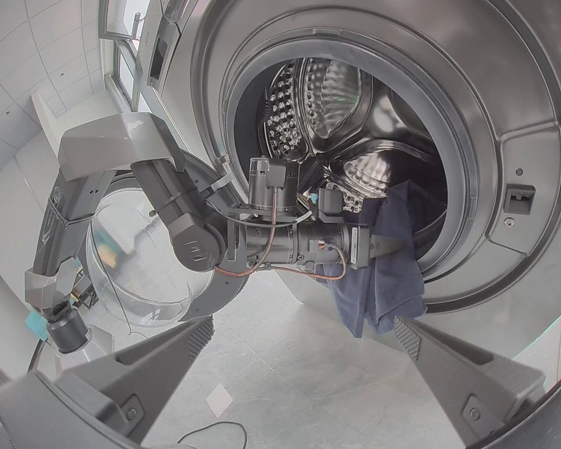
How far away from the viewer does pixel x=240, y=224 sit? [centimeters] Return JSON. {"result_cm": 18.6}
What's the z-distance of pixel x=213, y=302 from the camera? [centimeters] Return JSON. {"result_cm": 45.6}
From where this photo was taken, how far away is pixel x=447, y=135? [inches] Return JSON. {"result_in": 3.6}
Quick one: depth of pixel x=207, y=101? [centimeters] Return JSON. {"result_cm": 24.4}
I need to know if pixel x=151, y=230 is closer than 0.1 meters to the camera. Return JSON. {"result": false}
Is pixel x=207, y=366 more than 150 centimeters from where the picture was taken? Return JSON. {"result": false}
